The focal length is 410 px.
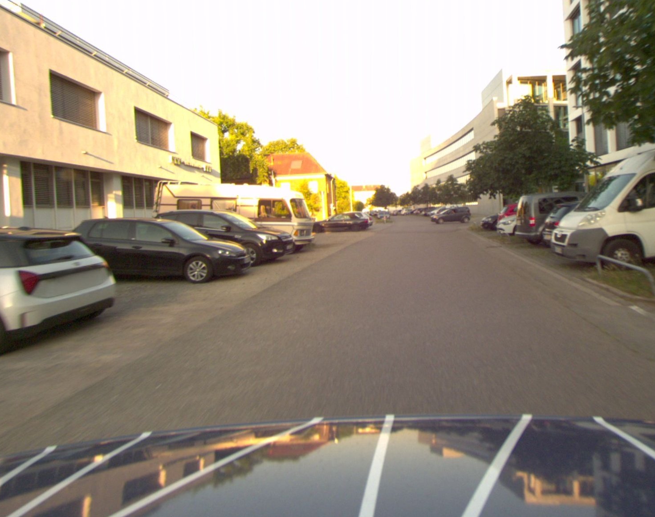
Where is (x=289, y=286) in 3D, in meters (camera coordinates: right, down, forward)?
(-0.75, 0.60, 9.44)

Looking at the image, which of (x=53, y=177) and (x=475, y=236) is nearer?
(x=53, y=177)

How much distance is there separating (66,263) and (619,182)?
10.1m

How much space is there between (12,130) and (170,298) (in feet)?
33.1

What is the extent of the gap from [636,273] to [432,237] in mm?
15560

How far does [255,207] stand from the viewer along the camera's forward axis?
50.3ft

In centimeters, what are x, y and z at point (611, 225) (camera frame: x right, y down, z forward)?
(563, -61, 721)

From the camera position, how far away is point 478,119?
56.1m

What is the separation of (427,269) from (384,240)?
9.62m

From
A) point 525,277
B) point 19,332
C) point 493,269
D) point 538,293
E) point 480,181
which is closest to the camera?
point 19,332

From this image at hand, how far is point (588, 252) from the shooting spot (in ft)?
24.6

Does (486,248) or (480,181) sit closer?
(486,248)

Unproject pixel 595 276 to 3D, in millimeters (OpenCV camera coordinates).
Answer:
(4987, 354, 6903)

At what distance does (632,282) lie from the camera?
6.03 m

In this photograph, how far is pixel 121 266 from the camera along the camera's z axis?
10025mm

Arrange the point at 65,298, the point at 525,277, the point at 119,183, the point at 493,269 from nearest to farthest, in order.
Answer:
the point at 65,298
the point at 525,277
the point at 493,269
the point at 119,183

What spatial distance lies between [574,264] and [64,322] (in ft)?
28.3

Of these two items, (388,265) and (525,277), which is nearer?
(525,277)

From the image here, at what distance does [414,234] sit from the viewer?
24733 mm

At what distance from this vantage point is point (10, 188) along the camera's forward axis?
15.1m

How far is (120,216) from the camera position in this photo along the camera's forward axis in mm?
20835

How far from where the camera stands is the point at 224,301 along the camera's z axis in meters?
8.42

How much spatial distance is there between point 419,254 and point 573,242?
6736mm
